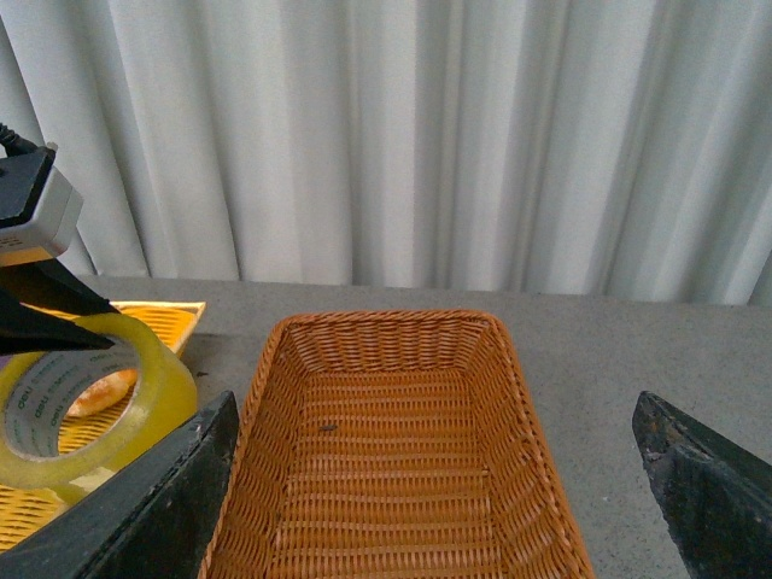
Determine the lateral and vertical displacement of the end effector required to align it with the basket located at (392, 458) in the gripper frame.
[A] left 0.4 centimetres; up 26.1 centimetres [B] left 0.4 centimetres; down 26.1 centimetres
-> [B] left 0.4 centimetres; down 26.1 centimetres
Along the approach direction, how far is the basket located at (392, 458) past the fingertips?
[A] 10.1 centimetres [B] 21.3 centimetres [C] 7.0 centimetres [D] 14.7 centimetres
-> [B] 21.3 centimetres
